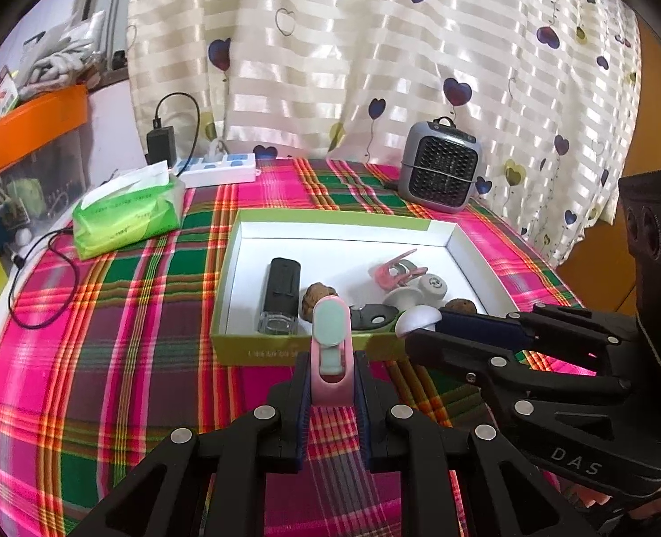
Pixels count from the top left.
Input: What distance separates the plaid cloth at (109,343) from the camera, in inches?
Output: approx. 6.1 inches
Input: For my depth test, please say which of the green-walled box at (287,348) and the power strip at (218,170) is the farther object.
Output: the power strip
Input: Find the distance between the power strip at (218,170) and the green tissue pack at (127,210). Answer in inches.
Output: approx. 6.4 inches
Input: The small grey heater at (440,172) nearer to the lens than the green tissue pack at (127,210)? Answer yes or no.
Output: no
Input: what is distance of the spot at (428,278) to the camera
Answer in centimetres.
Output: approx. 23.3 centimetres
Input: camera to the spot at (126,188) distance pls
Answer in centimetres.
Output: approx. 23.8 centimetres
